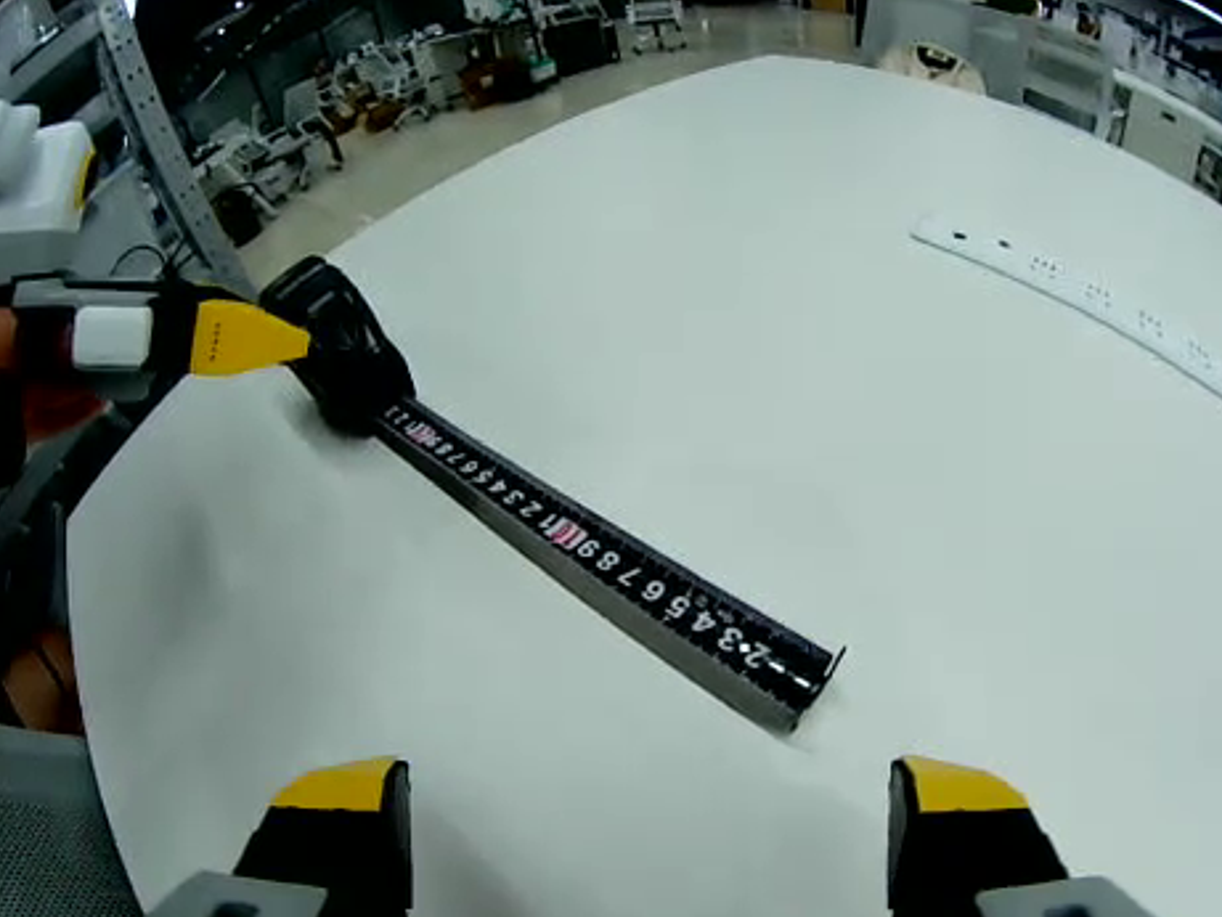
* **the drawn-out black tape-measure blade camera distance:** 158 mm.
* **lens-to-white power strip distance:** 283 mm.
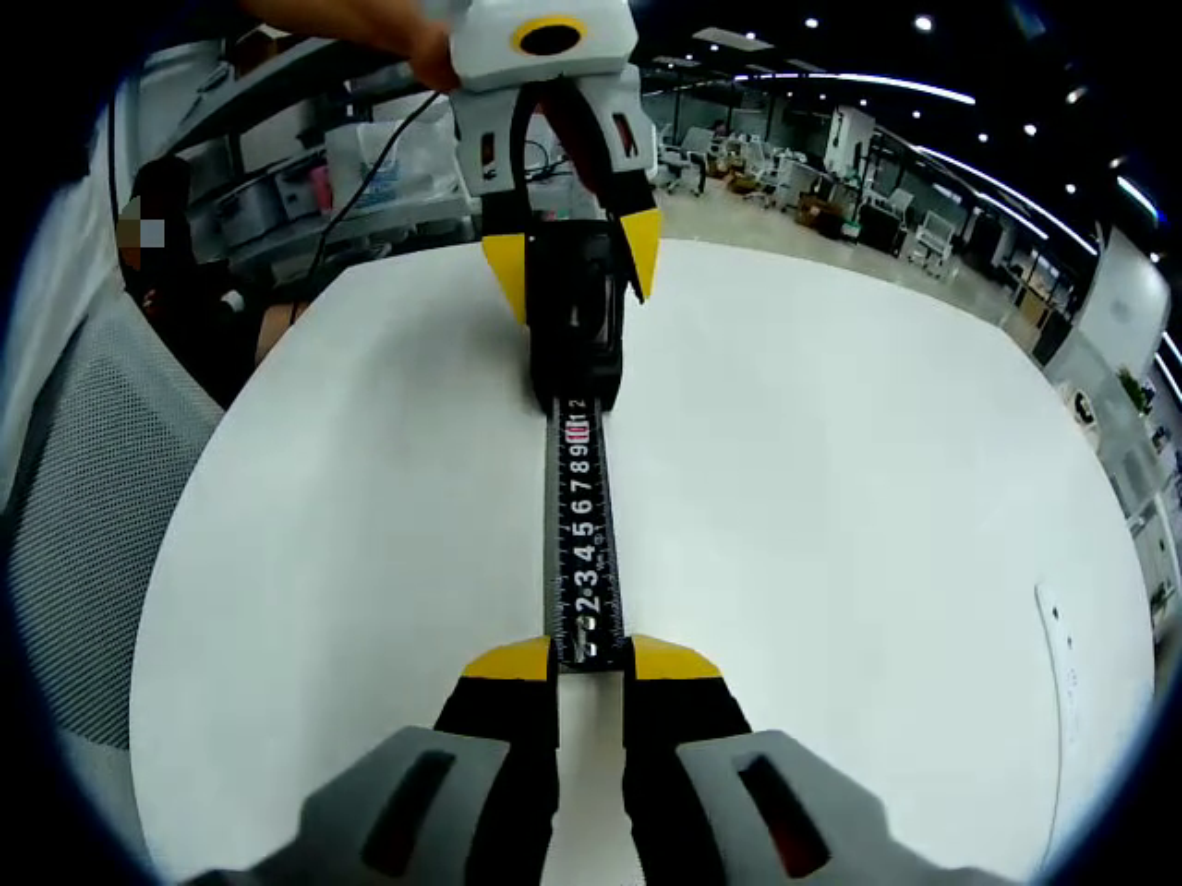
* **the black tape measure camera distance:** 130 mm.
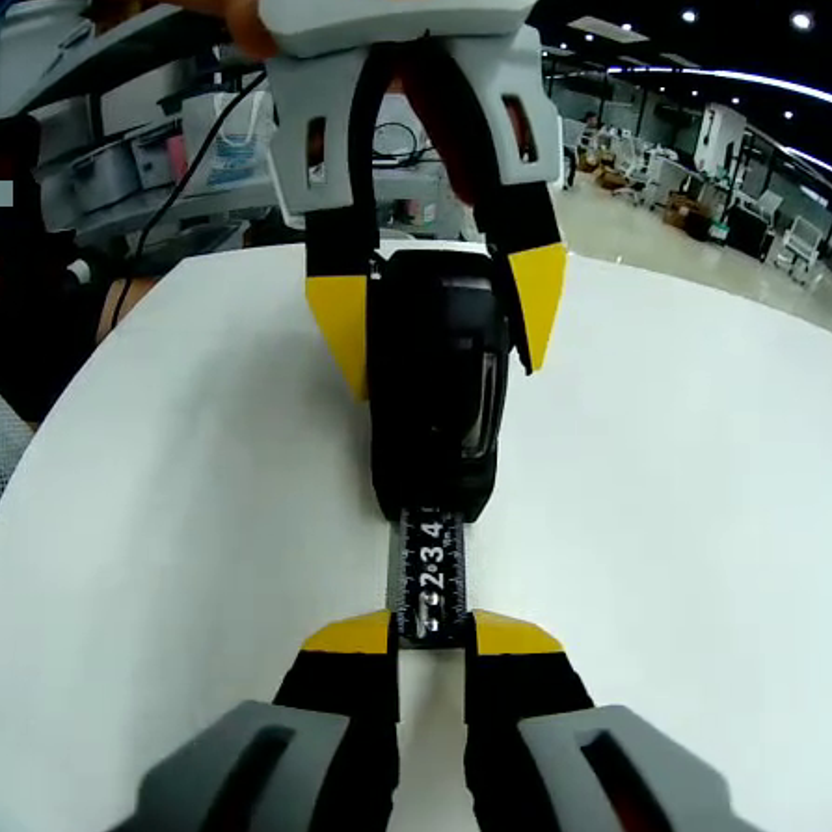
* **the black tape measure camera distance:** 118 mm.
